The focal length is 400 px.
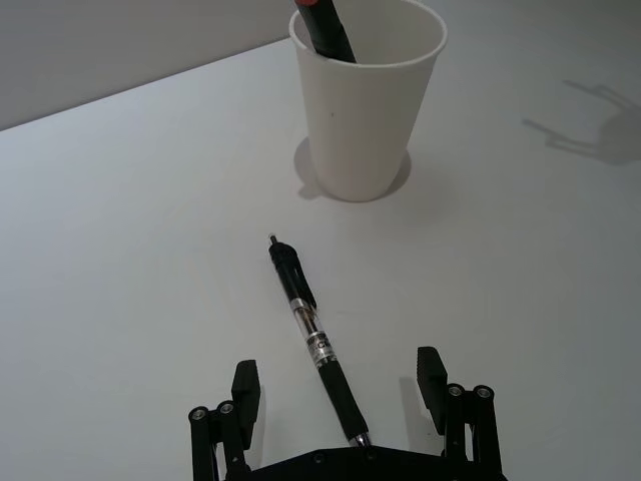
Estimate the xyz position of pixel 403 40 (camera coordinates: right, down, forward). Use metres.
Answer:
(0.052, -0.124, 0.250)

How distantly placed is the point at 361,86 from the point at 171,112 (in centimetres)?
22.3

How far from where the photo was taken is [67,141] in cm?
33.0

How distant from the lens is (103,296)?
0.238m

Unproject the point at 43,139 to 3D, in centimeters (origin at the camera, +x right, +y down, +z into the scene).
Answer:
(-23.7, -8.1, 33.2)

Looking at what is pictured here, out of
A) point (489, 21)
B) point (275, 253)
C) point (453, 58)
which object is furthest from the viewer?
point (489, 21)

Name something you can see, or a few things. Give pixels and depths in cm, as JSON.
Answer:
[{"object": "pen holder", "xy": [366, 110], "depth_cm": 22.1}, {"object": "smooth white tabletop", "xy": [120, 251], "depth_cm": 25.8}, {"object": "red-capped marker", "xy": [327, 25], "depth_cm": 18.3}]

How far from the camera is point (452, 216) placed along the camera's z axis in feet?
0.961

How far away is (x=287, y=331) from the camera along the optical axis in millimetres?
230

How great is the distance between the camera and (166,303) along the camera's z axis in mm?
237

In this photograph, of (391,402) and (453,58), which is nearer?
(391,402)

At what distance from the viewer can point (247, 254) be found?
261 mm

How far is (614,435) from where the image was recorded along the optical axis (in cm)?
19.9

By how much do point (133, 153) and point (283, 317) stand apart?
195 millimetres

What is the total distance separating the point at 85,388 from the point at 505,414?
0.219 m

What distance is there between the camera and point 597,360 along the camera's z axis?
226 millimetres

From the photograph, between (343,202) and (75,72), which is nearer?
(343,202)

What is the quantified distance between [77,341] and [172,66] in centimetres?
28.9
